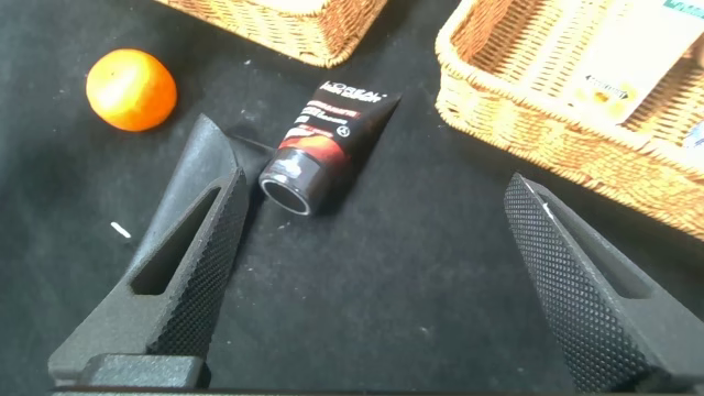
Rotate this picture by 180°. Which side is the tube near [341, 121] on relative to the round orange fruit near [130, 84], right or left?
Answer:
left
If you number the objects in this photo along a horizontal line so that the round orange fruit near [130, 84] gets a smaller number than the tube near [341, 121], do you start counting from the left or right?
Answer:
left
